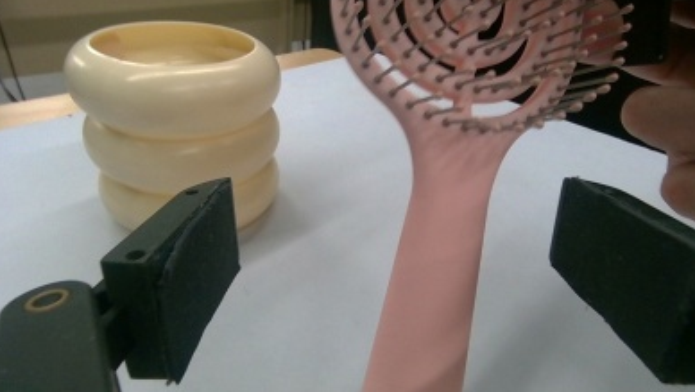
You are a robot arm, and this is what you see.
The spot at pixel <165, 224> is how far from the camera? (Unit: cm) Digits only.
=> 8.0
So how far is the spot at pixel <584, 0> from the spot at pixel <262, 306>? (Unit: cm) Digits only.
=> 17.8
Estimate the distance between the camera and the spot at pixel <584, 226>. (Unit: cm) Digits only.
=> 8.4
Less than 40 cm between the lens and the spot at pixel <262, 306>? (Y/N)
=> Y.
Going by depth from the camera, is the spot at pixel <31, 172> the nearer one relative to the spot at pixel <584, 0>? (Y/N)
=> N.
